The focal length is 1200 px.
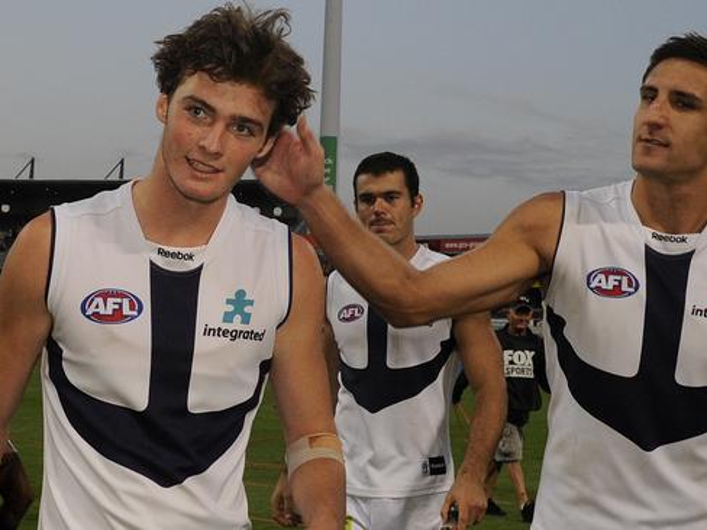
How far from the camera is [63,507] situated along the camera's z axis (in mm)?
3477

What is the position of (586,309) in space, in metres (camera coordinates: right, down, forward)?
(0.77, 0.15, 3.97)

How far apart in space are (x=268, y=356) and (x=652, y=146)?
146 centimetres

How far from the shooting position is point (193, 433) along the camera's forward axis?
352cm

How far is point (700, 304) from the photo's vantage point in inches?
157

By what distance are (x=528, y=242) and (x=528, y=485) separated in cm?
1179

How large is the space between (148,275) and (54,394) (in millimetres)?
446

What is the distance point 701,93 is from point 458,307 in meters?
1.12

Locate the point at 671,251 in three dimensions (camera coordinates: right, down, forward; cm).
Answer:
(109, -5, 407)

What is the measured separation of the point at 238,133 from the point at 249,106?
0.09 m

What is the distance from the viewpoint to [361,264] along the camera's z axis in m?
3.72

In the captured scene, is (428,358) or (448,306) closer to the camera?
(448,306)

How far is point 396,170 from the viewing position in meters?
6.86

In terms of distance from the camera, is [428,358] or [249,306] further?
[428,358]

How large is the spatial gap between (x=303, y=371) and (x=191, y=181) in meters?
0.67

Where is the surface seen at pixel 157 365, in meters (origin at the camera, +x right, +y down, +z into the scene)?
(-0.58, 0.30, 3.57)

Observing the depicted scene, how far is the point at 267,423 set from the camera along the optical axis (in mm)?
23681

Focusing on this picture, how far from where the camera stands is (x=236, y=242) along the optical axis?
378 centimetres

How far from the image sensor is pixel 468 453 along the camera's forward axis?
243 inches

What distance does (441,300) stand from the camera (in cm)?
387
